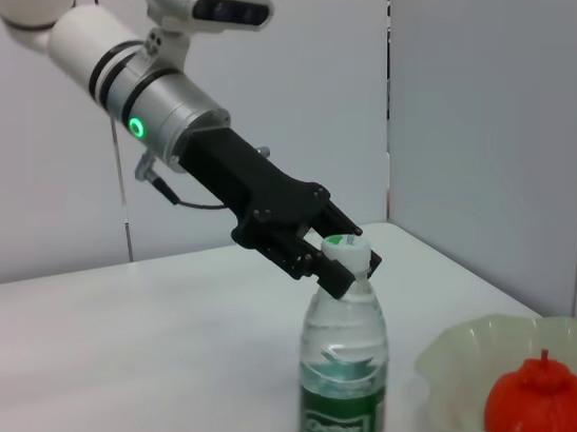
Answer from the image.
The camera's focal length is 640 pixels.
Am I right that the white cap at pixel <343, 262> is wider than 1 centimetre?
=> yes
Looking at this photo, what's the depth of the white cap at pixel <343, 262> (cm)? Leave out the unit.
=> 44.0
